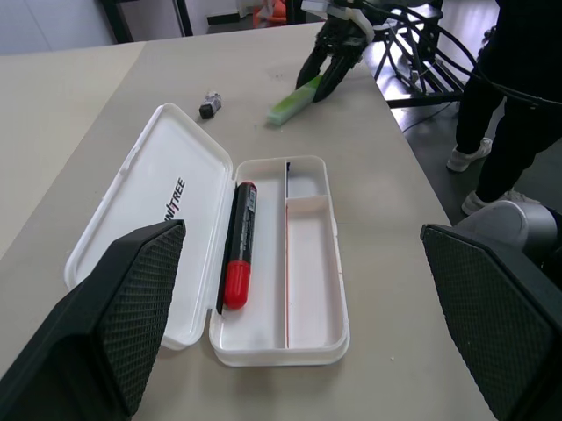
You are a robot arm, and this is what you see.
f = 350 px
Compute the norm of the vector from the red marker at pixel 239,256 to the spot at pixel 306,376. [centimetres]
~8.9 cm
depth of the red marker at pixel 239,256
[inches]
9.4 in or so.
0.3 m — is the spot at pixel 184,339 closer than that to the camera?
yes
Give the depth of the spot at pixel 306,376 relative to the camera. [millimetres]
Roughly 184 mm.
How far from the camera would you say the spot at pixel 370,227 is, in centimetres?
I'd say 25.9 cm.
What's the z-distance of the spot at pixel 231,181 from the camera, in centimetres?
Around 30.2 cm.
